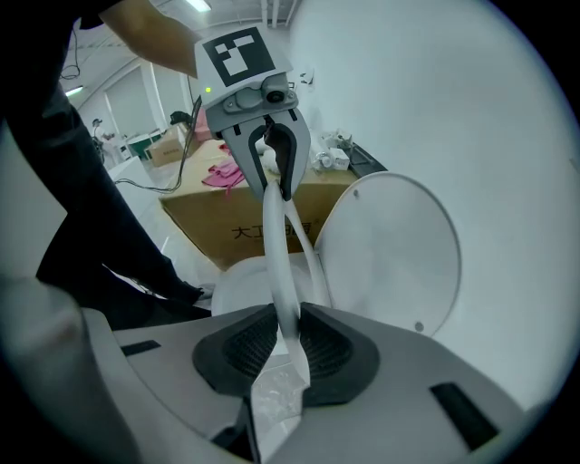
- point (334, 137) vs the white ceramic bowl at (238, 288) nearer camera: white ceramic bowl at (238, 288)
- the upright white lid at (389, 250) vs point (372, 232) nearer camera: upright white lid at (389, 250)
- point (382, 254) vs point (215, 136) nearer camera: point (215, 136)
